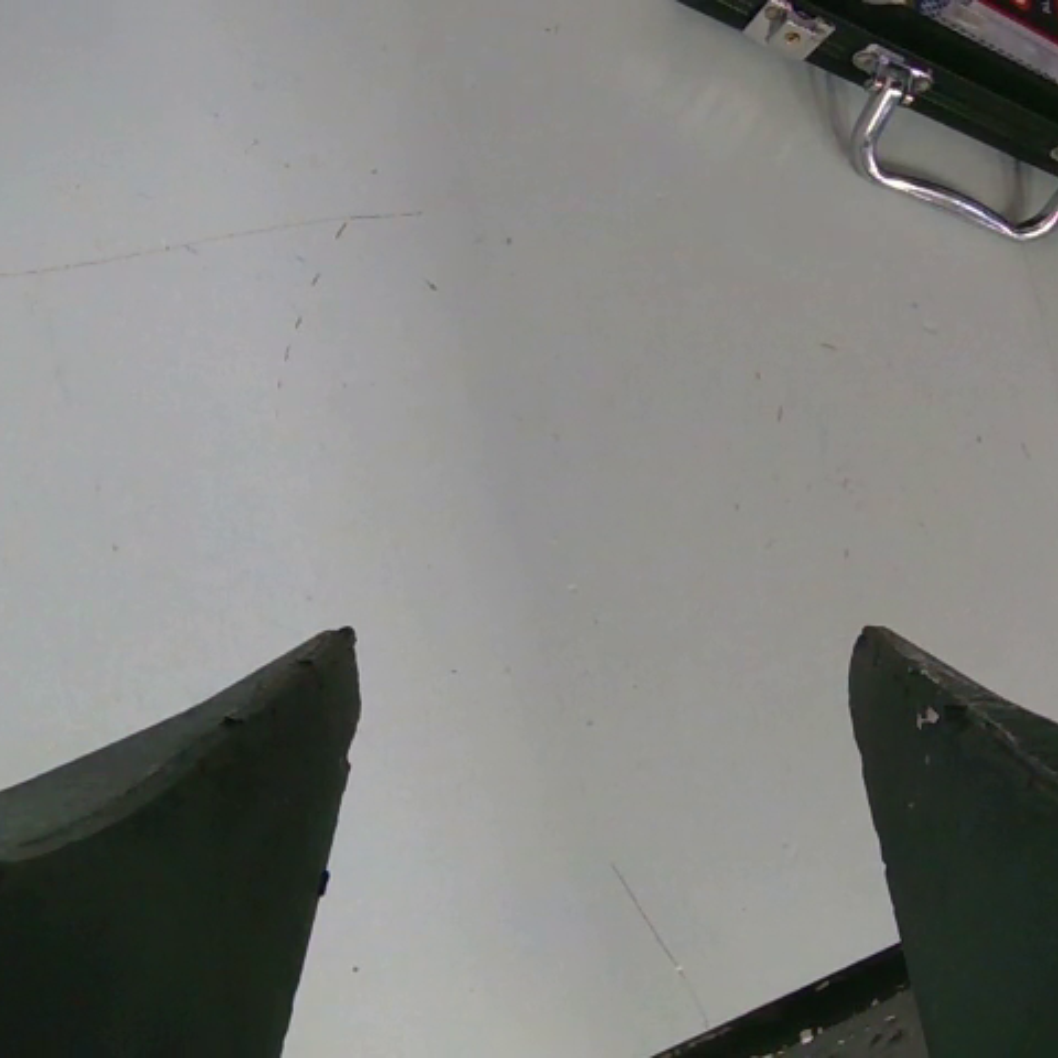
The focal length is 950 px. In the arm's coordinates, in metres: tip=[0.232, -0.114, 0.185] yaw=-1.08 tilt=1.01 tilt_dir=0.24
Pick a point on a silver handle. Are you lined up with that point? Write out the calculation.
Silver handle: at (898, 78)
Where the gripper would land if lowered vertically: (410, 633)
Gap right in the image ≈ 0.180 m
Gap up in the image ≈ 0.214 m
Image right, in the arm's axes = (cos(yaw), sin(yaw)) = (cos(-1.08), sin(-1.08)) = (0.471, -0.882)
Image up, in the arm's axes = (-sin(yaw), cos(yaw)) = (0.882, 0.471)
Move = gap right × image right + gap up × image up = 0.180 × (0.471, -0.882) + 0.214 × (0.882, 0.471) = (0.274, -0.058) m
New position = tip + move = (0.232, -0.114) + (0.274, -0.058) = (0.506, -0.172) m
Distance to move = √(0.274² + (-0.058)²) = 0.280 m
Lined up (within 0.02 m)? 0.280 ≥ 0.02, so no
